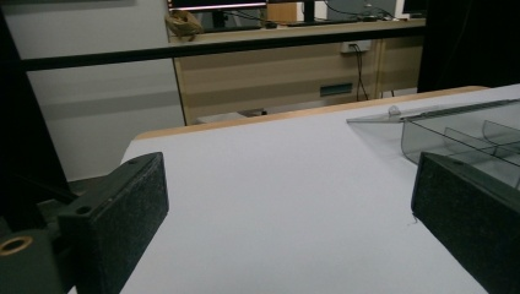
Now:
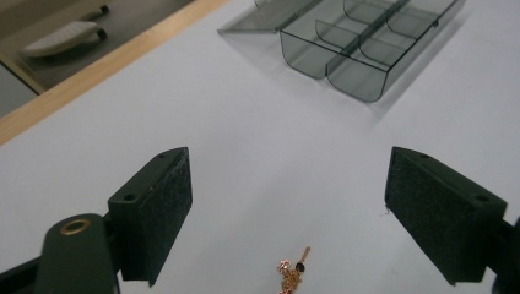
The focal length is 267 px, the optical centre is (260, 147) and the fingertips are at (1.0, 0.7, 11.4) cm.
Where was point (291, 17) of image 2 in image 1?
[420, 115]
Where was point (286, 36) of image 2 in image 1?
[410, 125]
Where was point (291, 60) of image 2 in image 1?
[407, 152]
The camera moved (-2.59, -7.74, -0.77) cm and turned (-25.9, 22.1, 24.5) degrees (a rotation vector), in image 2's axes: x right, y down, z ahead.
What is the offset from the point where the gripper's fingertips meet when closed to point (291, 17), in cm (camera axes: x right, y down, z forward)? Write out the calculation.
Same point in image 1: (420, 115)
Lens distortion: small
Corrected for the turn = (420, 115) rotated by (25.9, -22.1, -24.5) degrees = (267, -59)
Disparity in y = -59 − 17 = -76 px
Pixels from centre = -59 − 147 = -206 px
Depth = (focal length × move down − pixels from centre × move ahead) ÷ disparity = (267 × (-7.74) − (-206) × (-0.77)) ÷ (-76) = (-2066.58 − 158.62) ÷ (-76) = -2225.2 ÷ (-76) = 29.3 cm
Right of the camera = (x − centre x) × depth ÷ focal length = (291 − 260) × 29.3 ÷ 267 = 3.4 cm
Down from the camera = (y − centre y) × depth ÷ focal length = (17 − 147) × 29.3 ÷ 267 = -14.3 cm
Offset = (right, down, depth) − fingertips = (3.4, -14.3, 29.3) − (1.0, 0.7, 11.4) = (2.4, -15.0, 17.9) cm
Between the fingers? no
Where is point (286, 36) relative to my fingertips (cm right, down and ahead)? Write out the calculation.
Same point in image 1: (410, 125)
Lens distortion: small
Corrected for the turn = (410, 125) rotated by (25.9, -22.1, -24.5) degrees = (261, -43)
Disparity in y = -43 − 36 = -79 px
Pixels from centre = -43 − 147 = -190 px
Depth = (focal length × move down − pixels from centre × move ahead) ÷ disparity = (267 × (-7.74) − (-190) × (-0.77)) ÷ (-79) = (-2066.58 − 146.3) ÷ (-79) = -2212.88 ÷ (-79) = 28.0 cm
Right of the camera = (x − centre x) × depth ÷ focal length = (286 − 260) × 28.0 ÷ 267 = 2.7 cm
Down from the camera = (y − centre y) × depth ÷ focal length = (36 − 147) × 28.0 ÷ 267 = -11.6 cm
Offset = (right, down, depth) − fingertips = (2.7, -11.6, 28.0) − (1.0, 0.7, 11.4) = (1.7, -12.3, 16.6) cm
Between the fingers? no
